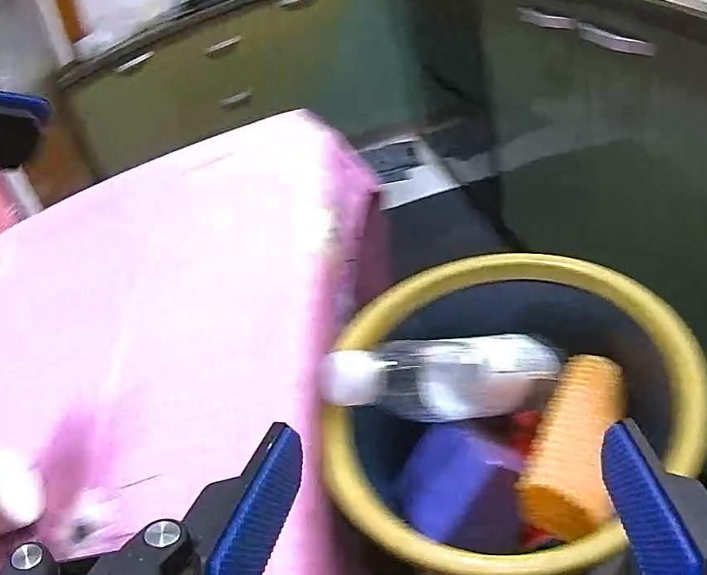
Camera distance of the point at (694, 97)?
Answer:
442 mm
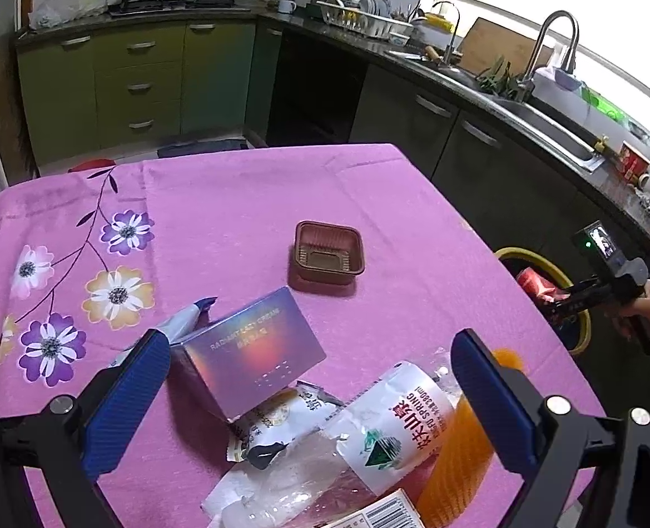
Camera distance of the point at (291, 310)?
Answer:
207 mm
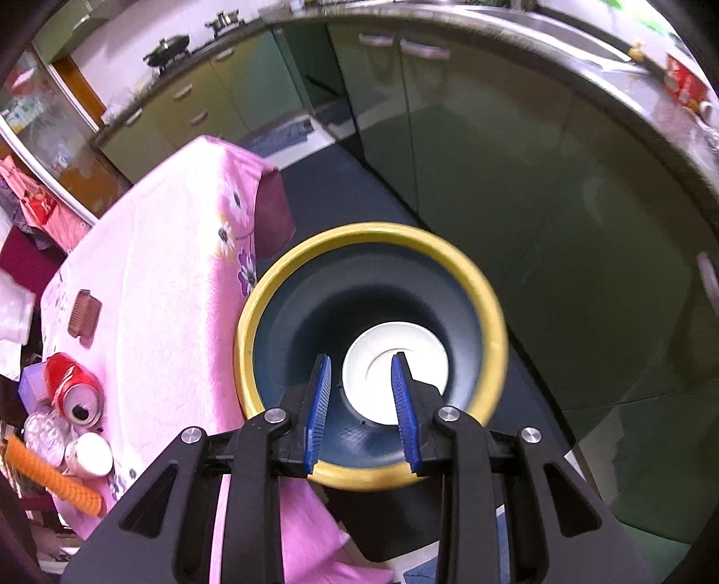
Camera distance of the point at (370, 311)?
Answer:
269 mm
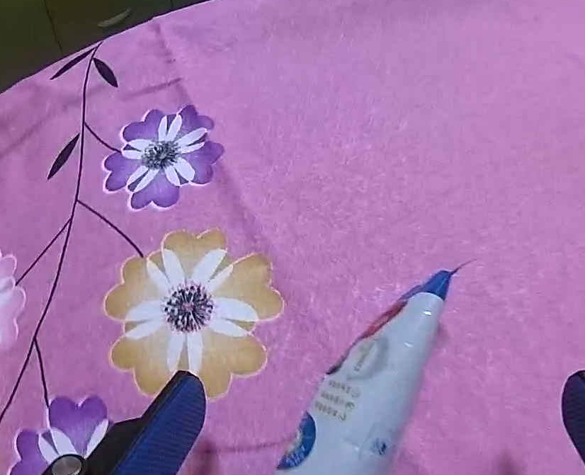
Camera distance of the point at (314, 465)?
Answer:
106 mm
